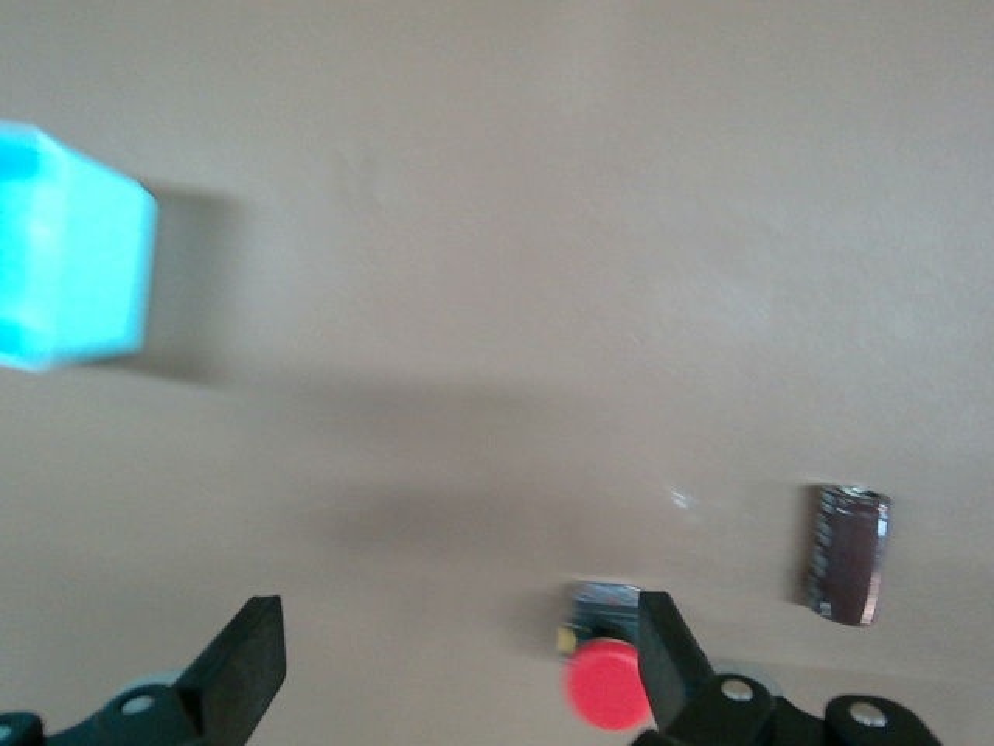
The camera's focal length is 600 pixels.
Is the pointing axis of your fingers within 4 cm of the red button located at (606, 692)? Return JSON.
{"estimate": false}
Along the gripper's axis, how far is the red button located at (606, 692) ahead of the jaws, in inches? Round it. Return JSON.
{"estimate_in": 3}
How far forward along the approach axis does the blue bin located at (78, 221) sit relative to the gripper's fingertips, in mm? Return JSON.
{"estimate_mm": 145}
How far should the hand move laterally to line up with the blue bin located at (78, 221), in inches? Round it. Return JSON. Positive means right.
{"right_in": -8}
